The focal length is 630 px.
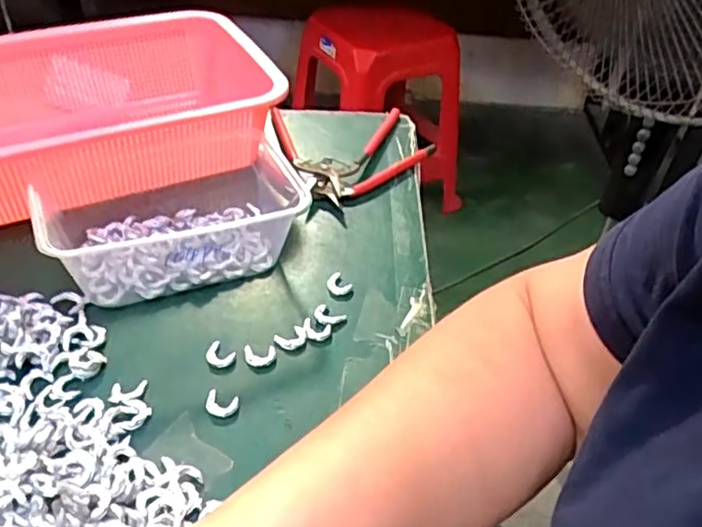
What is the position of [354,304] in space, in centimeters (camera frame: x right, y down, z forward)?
(0.2, 2.6, 41.0)

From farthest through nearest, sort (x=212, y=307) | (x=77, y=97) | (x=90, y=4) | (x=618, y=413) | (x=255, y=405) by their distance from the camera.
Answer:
(x=90, y=4) > (x=77, y=97) > (x=212, y=307) > (x=255, y=405) > (x=618, y=413)

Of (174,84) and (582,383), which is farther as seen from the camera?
(174,84)

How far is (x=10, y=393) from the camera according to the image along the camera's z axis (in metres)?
0.339

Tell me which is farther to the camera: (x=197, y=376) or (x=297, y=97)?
(x=297, y=97)

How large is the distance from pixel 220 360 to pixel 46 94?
0.323 meters

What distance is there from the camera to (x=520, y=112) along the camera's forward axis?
2113 millimetres

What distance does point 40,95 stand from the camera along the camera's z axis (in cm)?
53.9

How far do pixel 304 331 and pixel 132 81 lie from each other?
319 mm

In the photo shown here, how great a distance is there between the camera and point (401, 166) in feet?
1.719

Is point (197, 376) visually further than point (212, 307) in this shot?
No

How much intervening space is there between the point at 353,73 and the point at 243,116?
2.925 feet

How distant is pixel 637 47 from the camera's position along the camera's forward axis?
0.624 metres

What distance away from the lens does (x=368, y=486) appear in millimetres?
238

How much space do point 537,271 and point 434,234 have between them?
1267 millimetres

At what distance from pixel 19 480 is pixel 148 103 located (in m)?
0.381

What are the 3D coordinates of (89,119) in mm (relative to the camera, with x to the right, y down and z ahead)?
(-234, -129, 567)

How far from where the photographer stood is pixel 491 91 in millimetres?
2036

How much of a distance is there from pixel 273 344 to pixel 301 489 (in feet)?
0.507

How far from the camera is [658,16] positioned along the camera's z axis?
0.592 meters

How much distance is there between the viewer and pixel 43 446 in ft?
1.016

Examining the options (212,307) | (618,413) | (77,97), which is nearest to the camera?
(618,413)

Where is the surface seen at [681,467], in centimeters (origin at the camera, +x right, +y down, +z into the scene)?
(9.6, 5.9, 18.3)
